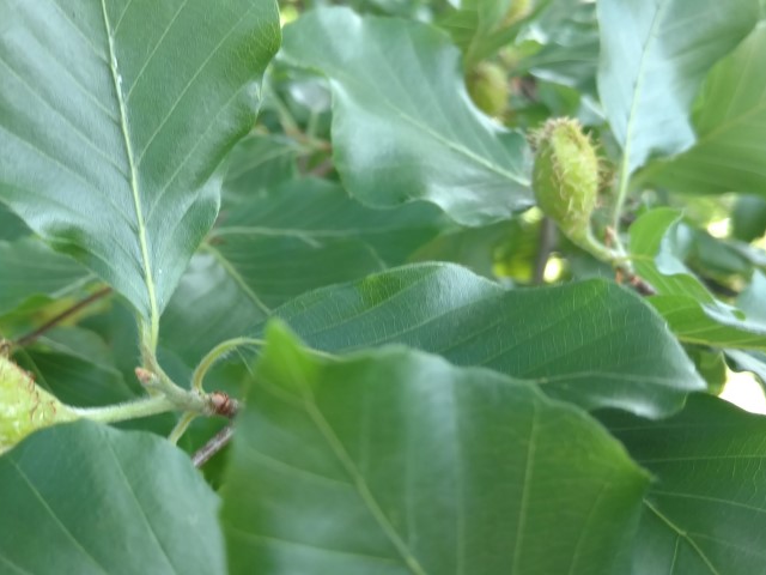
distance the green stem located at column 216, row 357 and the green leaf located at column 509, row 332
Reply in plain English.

It comes to 44 millimeters.

